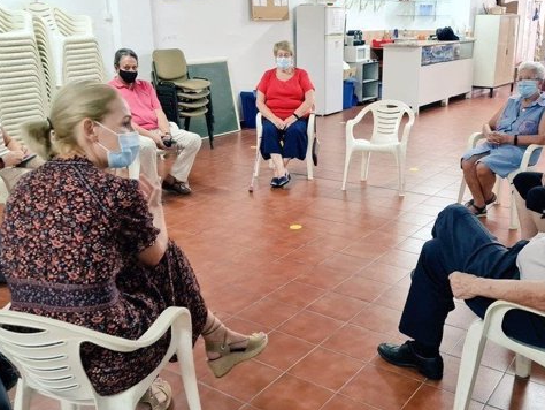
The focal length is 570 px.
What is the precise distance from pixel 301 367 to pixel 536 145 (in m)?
2.33

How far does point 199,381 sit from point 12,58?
357 cm

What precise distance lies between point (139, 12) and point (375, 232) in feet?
12.5

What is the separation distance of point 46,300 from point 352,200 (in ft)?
10.6

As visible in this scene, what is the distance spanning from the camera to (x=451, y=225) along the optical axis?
2115mm

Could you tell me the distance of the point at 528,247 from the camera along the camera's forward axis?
6.29ft

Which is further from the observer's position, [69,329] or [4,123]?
[4,123]

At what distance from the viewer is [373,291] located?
301 centimetres

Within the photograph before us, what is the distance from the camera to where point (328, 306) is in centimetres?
287

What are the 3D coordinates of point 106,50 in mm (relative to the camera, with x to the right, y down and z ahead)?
(-1706, -1599, 6054)

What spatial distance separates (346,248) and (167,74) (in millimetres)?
3566

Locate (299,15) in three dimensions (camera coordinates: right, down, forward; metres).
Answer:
(0.39, -2.68, 8.10)

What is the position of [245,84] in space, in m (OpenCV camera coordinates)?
(-0.36, -1.62, 7.78)

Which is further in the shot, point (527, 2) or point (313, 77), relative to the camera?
point (527, 2)

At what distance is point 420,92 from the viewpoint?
8.49 meters

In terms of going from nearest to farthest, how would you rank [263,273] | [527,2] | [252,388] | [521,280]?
[521,280] < [252,388] < [263,273] < [527,2]

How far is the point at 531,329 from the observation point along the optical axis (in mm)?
1743

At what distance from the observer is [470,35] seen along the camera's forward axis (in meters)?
10.1

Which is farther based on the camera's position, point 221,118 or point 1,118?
point 221,118

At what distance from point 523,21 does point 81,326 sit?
13.7 metres

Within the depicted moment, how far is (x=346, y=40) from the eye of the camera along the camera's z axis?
8.91 meters

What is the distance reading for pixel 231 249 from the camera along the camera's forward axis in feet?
11.9

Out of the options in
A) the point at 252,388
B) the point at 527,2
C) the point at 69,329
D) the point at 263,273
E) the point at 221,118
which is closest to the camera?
the point at 69,329
